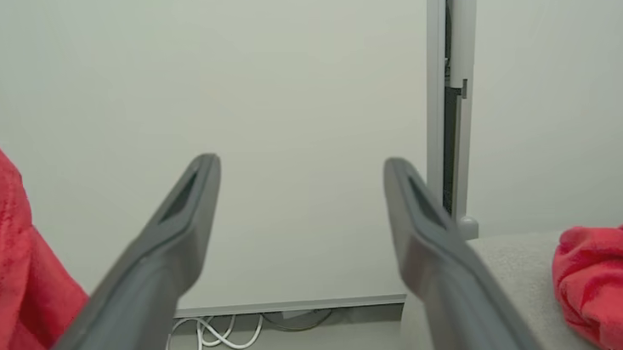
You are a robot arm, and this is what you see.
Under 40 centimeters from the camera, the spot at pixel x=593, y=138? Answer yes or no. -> No
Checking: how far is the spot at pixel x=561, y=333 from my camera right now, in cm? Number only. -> 34.9
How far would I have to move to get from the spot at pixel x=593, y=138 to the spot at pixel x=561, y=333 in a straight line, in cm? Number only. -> 53.3
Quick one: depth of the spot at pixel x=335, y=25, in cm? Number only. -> 67.3
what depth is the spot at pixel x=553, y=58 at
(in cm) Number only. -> 69.1
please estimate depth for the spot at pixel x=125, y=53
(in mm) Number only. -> 684
